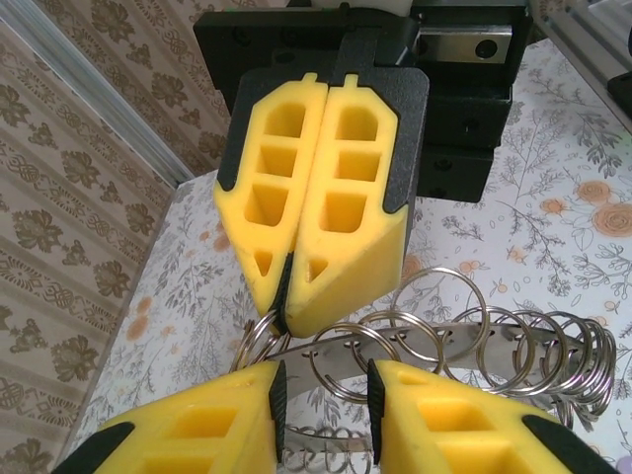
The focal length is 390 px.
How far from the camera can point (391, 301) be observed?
1.322ft

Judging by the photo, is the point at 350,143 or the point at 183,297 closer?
the point at 350,143

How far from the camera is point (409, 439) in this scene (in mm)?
61

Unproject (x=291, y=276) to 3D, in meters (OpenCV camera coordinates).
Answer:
(-0.007, 0.009, 0.091)

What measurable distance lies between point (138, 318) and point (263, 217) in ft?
1.841

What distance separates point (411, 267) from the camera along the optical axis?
0.420 m

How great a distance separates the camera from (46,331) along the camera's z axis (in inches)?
21.03

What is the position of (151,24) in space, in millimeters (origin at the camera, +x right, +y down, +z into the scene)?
(-274, -349, 622)

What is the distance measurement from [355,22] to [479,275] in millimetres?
321

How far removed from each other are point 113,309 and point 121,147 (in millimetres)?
320

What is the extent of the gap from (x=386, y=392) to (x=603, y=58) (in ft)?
1.932

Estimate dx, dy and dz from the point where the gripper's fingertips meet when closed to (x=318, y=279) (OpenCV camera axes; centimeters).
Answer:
(-0.2, -2.5, -0.4)

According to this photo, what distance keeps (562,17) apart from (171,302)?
0.722 m

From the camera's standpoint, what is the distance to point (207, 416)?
0.073 metres

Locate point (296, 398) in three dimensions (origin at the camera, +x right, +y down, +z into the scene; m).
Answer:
(-0.023, 0.161, 0.384)

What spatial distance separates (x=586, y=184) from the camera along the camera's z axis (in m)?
0.385

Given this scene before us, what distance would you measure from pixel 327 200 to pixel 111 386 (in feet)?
1.812

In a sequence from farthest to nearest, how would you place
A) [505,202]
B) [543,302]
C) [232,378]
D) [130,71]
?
[130,71], [505,202], [543,302], [232,378]

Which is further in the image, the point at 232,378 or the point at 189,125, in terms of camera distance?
the point at 189,125

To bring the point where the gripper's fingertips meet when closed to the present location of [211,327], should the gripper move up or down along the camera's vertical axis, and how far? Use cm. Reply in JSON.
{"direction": "down", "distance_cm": 8.3}

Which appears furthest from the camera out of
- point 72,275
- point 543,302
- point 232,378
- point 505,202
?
point 72,275

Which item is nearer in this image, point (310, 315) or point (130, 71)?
point (310, 315)

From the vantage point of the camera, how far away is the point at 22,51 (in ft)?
2.003

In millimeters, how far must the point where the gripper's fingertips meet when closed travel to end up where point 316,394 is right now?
308

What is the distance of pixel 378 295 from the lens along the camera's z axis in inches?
4.29

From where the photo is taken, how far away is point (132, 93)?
2.357 feet

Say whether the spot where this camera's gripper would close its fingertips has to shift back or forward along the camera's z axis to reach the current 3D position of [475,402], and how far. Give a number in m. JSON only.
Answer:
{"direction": "back", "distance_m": 0.023}
